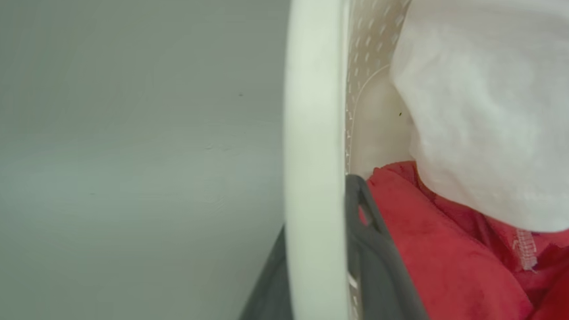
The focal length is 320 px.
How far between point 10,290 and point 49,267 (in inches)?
2.00

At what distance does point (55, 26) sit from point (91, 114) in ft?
0.360

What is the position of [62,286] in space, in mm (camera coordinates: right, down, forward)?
(-233, 134, 359)

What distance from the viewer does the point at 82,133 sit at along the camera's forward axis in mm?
386

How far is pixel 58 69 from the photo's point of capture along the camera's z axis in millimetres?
392

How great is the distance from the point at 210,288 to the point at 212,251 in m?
0.039

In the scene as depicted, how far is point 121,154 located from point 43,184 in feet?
0.297

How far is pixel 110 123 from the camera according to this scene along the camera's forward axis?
386 millimetres

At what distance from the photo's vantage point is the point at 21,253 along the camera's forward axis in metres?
0.372

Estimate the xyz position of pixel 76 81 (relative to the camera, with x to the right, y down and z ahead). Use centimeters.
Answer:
(-23.1, -8.7, 39.1)

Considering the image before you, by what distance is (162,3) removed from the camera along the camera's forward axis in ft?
1.304

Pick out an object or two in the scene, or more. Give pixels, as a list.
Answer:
- white loop handle (313, 87)
- white cloth (522, 87)
- red cloth (502, 292)

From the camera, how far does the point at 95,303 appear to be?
0.350 metres

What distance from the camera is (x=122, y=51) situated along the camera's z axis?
1.290ft

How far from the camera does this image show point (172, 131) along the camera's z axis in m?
0.375
